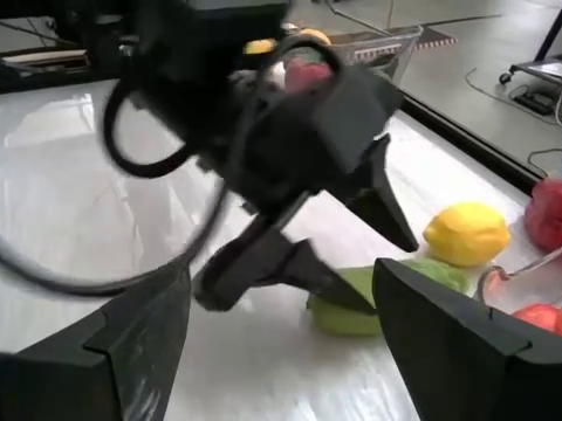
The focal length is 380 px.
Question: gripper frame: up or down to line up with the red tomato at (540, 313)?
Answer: down

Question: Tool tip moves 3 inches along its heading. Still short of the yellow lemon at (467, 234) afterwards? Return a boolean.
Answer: true

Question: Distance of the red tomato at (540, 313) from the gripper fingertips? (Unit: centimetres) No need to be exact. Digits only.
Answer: 21

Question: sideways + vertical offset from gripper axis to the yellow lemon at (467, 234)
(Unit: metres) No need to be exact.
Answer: right: 0.17, down: 0.07

